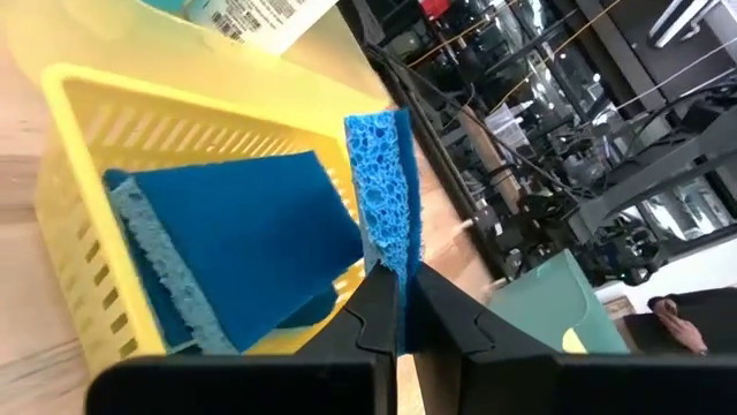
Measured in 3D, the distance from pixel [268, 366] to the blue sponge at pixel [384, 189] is 2.5 in.
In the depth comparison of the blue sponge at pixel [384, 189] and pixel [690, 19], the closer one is the blue sponge at pixel [384, 189].
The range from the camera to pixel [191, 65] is 6.5 in.
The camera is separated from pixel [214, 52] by 6.4 in.
